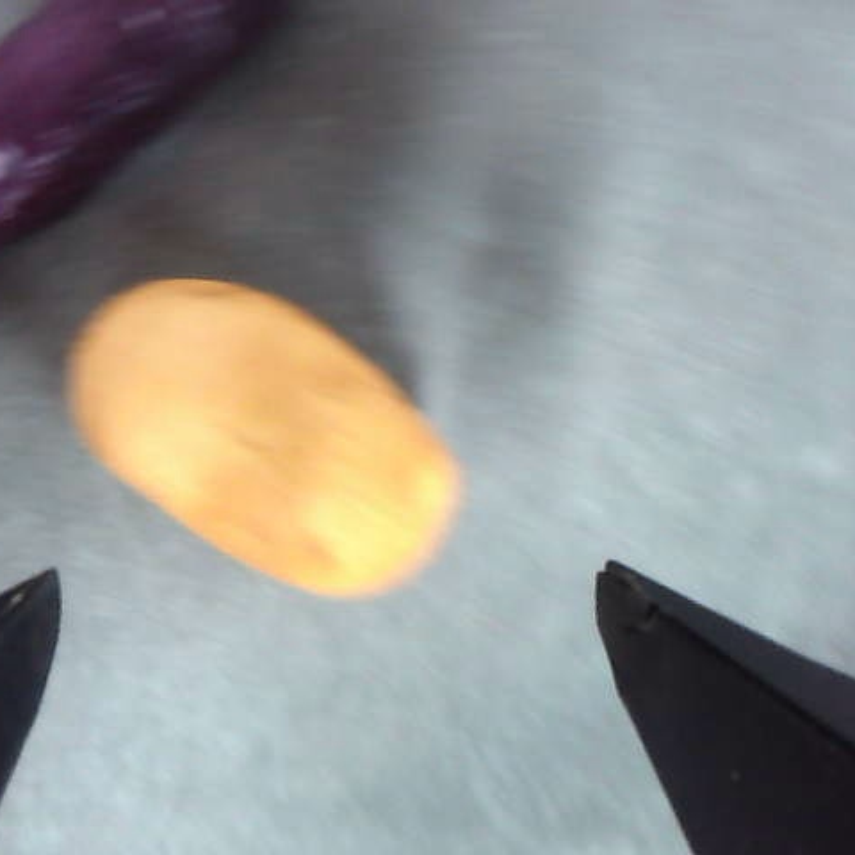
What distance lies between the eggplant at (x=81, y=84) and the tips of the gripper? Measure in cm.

roughly 12.1 cm

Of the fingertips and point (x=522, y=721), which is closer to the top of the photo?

the fingertips

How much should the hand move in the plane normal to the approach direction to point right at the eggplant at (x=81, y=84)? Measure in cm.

left: 5.3 cm, up: 8.0 cm

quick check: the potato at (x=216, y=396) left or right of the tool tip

left

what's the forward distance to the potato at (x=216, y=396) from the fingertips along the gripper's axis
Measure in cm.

roughly 4.2 cm

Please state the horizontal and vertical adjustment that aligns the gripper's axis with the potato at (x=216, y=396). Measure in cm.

left: 2.3 cm, up: 2.0 cm

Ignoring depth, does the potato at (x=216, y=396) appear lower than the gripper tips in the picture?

no

